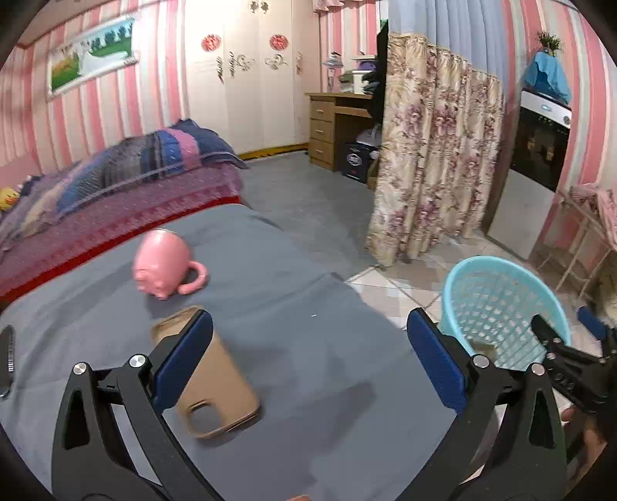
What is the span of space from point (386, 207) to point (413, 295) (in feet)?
1.271

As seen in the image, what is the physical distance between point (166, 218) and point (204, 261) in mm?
892

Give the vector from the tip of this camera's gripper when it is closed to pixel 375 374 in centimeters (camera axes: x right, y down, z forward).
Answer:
(6.5, 9.1, 7.0)

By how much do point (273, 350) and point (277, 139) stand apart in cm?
269.7

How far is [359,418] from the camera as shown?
0.543 ft

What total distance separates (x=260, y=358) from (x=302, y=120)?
9.354ft

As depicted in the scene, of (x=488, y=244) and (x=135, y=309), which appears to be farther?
(x=488, y=244)

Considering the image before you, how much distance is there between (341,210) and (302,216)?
0.263 meters

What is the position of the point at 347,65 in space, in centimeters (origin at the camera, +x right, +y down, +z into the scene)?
(39.4, -181.2, 188.5)

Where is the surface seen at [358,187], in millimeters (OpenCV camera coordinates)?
(399, -455, 1819)

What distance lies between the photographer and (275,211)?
1503 mm

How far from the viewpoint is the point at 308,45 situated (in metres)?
2.059

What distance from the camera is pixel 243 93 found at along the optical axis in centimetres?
205.2

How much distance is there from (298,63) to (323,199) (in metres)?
1.841

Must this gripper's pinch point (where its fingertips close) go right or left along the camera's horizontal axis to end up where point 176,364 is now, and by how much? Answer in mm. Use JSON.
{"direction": "left", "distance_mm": 49}

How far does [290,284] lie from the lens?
0.297 meters

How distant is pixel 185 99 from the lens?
7.142 feet

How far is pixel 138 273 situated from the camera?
244 millimetres

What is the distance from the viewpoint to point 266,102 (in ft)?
7.368

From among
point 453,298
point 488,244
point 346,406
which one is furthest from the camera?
point 488,244

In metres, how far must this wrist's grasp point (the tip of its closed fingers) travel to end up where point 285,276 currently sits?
0.181

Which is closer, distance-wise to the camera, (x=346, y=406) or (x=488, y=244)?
(x=346, y=406)

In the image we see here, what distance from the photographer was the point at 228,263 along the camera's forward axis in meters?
0.332

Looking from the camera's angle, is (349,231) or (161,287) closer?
(161,287)

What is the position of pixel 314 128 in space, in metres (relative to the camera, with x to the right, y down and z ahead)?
(0.059, -1.117, 2.087)

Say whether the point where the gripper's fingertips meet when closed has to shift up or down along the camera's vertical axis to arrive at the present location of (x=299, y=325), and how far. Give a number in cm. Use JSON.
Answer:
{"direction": "down", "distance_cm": 5.3}

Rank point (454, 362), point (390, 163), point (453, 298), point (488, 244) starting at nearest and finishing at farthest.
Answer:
point (454, 362)
point (453, 298)
point (390, 163)
point (488, 244)
